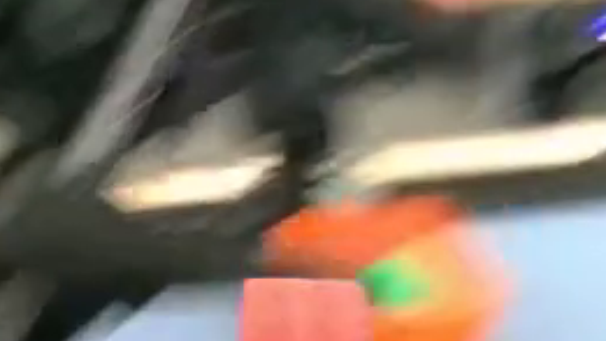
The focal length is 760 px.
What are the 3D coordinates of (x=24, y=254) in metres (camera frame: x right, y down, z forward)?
(-0.061, 0.018, 0.158)

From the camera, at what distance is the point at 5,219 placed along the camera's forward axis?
0.157m

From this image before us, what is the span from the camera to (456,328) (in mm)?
456

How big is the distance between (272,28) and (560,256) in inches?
20.27

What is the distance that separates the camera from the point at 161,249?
0.521 ft

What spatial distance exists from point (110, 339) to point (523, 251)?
13.63 inches

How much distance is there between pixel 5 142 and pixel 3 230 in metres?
0.033

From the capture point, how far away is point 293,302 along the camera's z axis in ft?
0.304

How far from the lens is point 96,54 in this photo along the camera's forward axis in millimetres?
186

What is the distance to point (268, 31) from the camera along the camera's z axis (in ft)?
0.600

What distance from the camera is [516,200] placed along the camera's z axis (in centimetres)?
71.6

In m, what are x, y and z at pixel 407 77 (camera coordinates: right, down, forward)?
(0.023, -0.021, 0.179)

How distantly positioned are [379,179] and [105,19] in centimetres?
60.4

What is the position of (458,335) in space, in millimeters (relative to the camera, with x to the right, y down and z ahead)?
(92, 100, 460)

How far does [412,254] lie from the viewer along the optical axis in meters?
0.523

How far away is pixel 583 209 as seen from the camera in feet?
2.351
